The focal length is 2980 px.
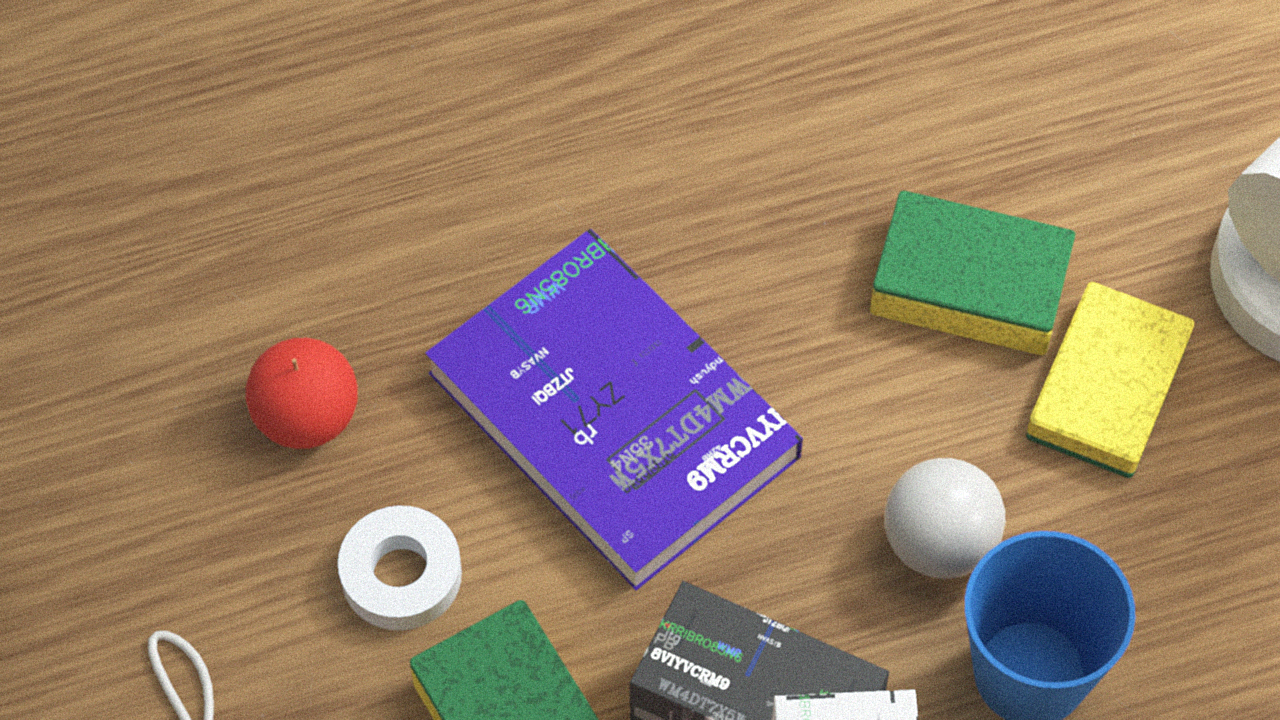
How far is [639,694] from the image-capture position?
1572mm

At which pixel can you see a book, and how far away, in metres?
(614, 407), 1.692 metres

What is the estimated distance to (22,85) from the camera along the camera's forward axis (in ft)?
5.992

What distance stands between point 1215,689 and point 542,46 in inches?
22.37

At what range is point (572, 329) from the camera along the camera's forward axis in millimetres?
1715

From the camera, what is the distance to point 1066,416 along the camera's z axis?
1.688m

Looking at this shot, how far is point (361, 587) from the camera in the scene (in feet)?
5.405

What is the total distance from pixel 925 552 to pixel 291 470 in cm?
36.6

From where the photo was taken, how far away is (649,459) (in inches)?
65.99

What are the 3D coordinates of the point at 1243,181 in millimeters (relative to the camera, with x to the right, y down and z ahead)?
(333, -99, 1643)

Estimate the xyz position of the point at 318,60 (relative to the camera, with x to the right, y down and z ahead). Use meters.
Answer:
(-0.198, -0.185, 1.834)

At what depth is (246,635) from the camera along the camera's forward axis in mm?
1655

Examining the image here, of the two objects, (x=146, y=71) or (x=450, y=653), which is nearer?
(x=450, y=653)

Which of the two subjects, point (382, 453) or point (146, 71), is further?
point (146, 71)

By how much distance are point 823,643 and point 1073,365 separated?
0.812 ft

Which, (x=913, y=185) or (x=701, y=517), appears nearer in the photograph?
(x=701, y=517)

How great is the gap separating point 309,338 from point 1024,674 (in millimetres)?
444

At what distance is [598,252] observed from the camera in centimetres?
173.9
